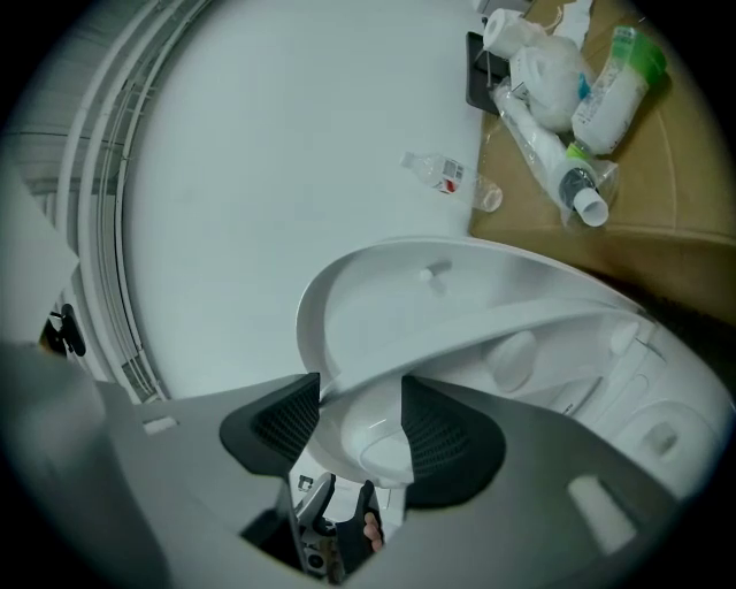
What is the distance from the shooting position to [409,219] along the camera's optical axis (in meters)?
0.409

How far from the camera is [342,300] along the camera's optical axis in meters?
0.247

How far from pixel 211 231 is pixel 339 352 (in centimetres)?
61.1

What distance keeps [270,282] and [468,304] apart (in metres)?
0.516

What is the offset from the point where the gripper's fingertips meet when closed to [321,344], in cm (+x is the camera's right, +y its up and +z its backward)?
(-7.0, -3.8, -18.2)

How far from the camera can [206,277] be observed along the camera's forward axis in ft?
1.698

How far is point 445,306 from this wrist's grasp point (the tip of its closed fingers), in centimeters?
14.9

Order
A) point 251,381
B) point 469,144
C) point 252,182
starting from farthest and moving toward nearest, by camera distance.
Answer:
point 251,381 → point 252,182 → point 469,144

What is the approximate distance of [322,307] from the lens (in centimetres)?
26.1

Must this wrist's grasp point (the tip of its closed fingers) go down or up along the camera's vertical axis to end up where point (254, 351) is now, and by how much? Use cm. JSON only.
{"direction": "down", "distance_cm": 17.7}

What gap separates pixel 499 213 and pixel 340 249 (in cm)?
37.6

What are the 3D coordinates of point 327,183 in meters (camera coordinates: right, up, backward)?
(-0.099, 0.278, -0.398)

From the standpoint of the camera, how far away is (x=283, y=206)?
42.4 centimetres

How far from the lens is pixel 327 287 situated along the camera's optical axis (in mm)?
243

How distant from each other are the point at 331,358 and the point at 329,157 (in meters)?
0.472

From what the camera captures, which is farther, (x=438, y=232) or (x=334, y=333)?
(x=438, y=232)

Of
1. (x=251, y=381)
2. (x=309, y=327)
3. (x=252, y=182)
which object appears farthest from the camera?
(x=251, y=381)

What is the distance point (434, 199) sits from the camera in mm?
387

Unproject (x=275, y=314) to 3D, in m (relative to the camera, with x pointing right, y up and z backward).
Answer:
(-0.294, -0.074, -0.526)

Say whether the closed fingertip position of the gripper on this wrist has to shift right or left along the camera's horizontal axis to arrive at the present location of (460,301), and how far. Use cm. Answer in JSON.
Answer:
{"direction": "right", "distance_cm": 12.3}

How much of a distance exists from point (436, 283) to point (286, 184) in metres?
0.460

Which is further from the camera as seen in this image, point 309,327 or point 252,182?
point 252,182

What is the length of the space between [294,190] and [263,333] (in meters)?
0.473

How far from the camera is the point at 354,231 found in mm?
430

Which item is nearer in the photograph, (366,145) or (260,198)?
(366,145)

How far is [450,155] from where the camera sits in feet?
1.132

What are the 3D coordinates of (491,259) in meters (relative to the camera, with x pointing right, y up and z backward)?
(0.126, 0.033, -0.150)
